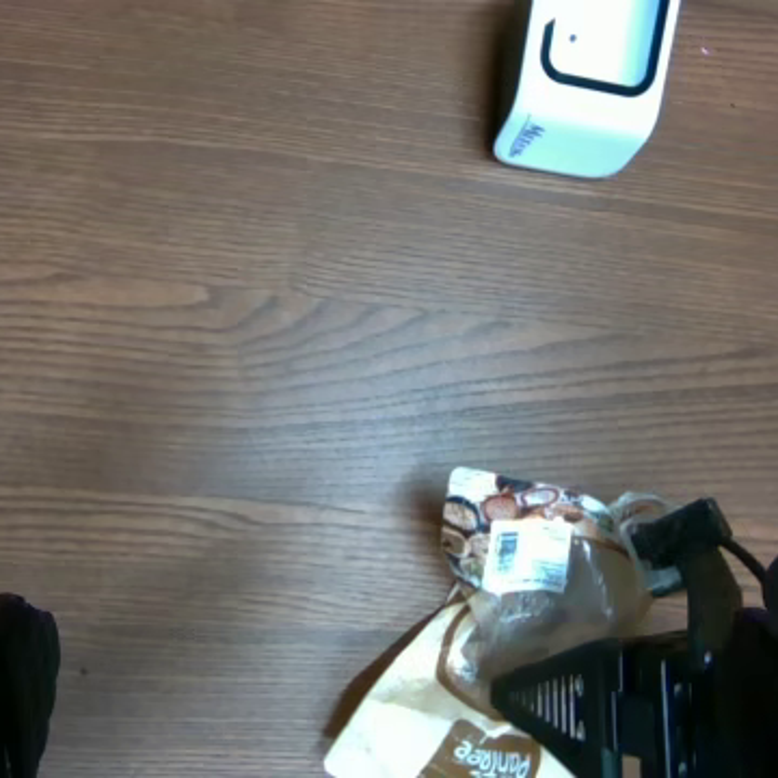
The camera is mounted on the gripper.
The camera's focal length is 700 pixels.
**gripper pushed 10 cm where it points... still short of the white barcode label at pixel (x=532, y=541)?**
Yep

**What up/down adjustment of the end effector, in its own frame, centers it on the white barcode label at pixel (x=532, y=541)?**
Down 17.7 cm

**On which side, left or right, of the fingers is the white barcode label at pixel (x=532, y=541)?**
right

